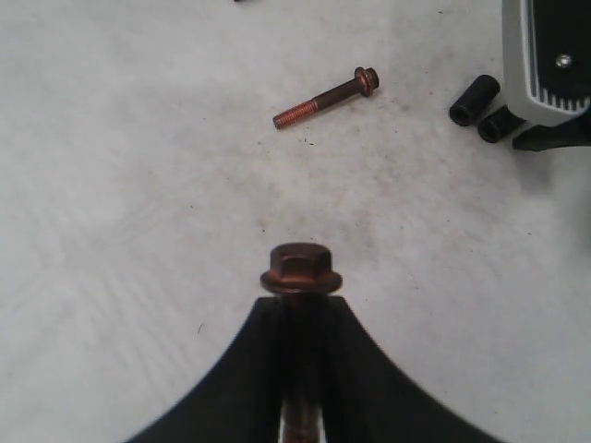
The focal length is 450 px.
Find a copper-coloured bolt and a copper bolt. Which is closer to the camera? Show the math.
Copper-coloured bolt: at (300, 269), depth ≈ 10.5 cm
Copper bolt: at (366, 80), depth ≈ 28.8 cm
Comparison: 10.5 < 28.8
Closer to the camera: copper-coloured bolt
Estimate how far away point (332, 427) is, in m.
0.09
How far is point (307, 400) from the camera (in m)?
0.10
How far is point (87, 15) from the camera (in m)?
0.29
